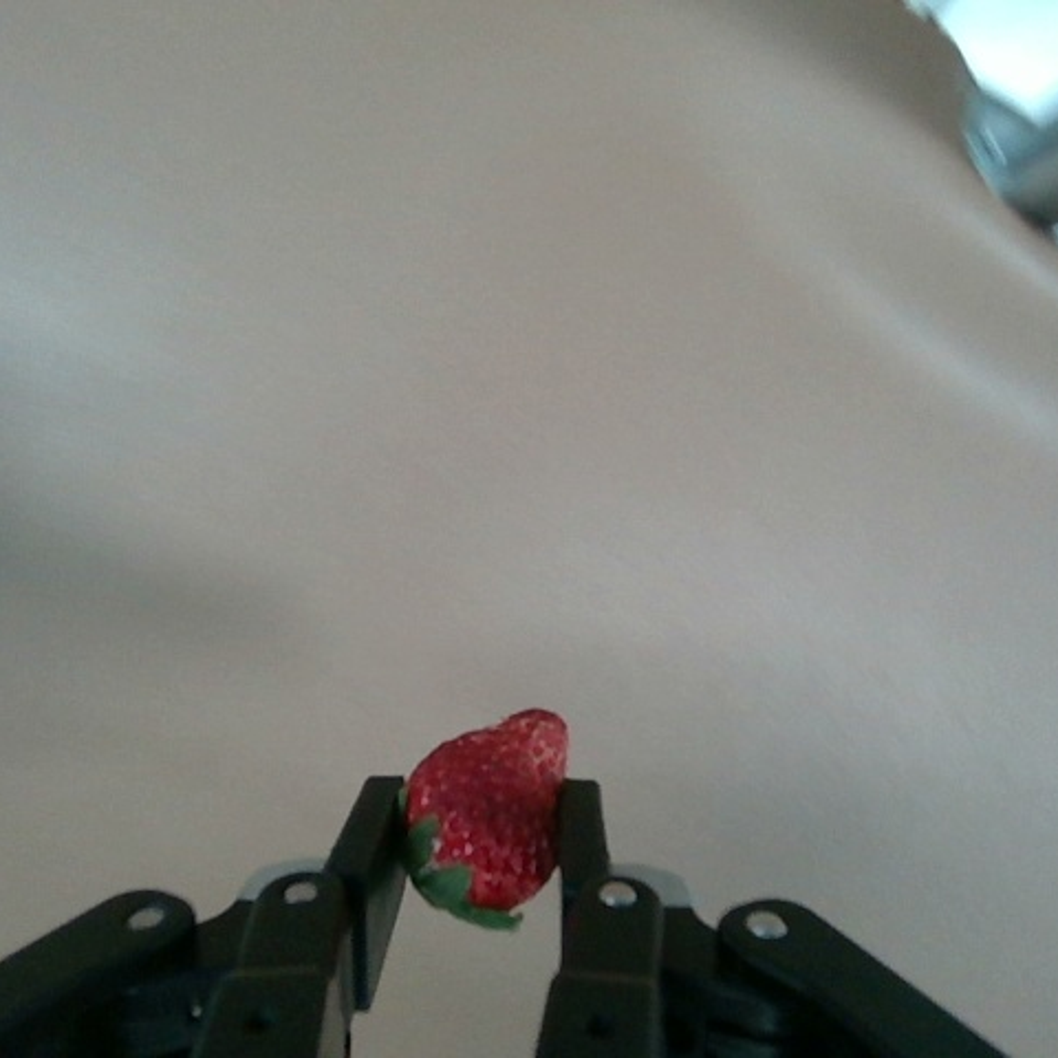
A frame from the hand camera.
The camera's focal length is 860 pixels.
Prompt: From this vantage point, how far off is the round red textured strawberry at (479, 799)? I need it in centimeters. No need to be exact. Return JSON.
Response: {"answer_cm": 14}

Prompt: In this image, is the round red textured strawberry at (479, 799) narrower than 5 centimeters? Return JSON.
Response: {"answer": true}

